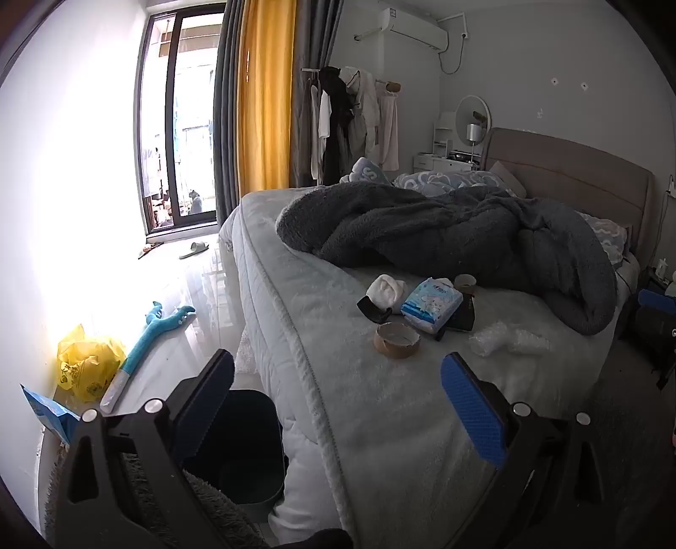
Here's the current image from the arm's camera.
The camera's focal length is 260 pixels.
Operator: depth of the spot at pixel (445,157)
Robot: 231.3 cm.
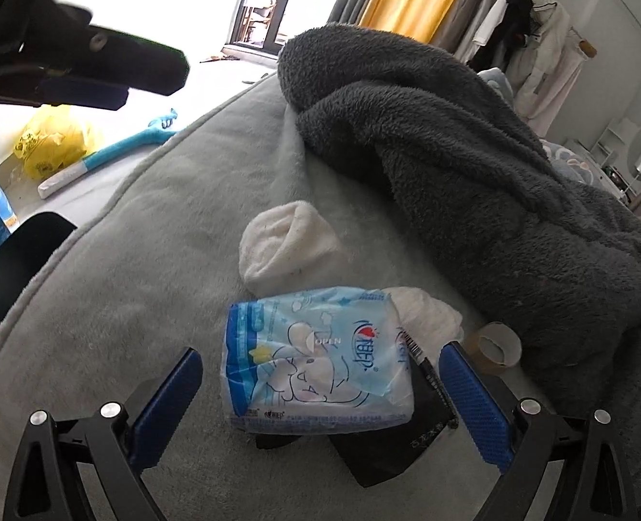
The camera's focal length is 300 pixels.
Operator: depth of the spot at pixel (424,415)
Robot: 11.6 cm.
